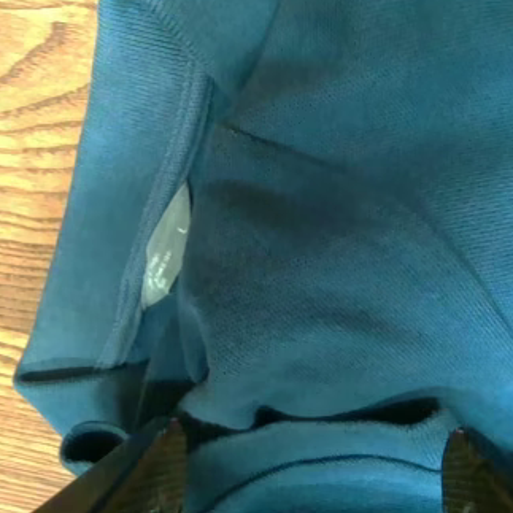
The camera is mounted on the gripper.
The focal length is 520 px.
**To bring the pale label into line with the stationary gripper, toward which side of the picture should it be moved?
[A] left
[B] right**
[B]

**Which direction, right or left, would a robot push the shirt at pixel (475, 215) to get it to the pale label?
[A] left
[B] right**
[A]

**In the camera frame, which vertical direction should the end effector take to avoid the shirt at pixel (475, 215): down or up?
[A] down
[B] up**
[A]

